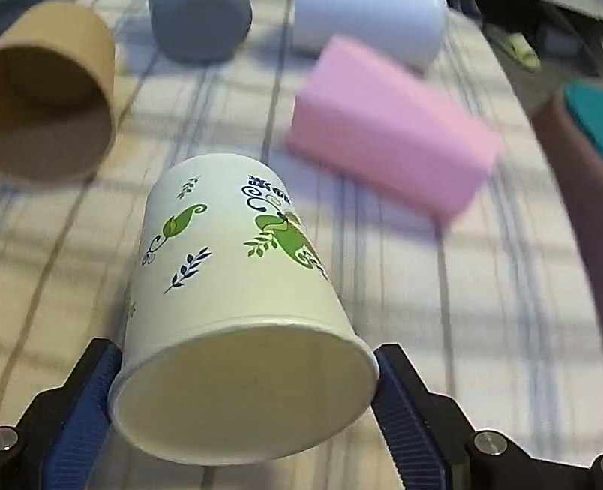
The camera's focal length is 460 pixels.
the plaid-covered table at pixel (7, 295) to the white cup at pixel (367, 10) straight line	27.2 centimeters
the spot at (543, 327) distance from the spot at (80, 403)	20.5 centimeters
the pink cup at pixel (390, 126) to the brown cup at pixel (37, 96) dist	22.2 centimeters
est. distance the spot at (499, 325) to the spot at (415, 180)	8.0 centimeters
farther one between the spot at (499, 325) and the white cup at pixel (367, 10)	the white cup at pixel (367, 10)
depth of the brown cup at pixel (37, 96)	25.6 centimeters
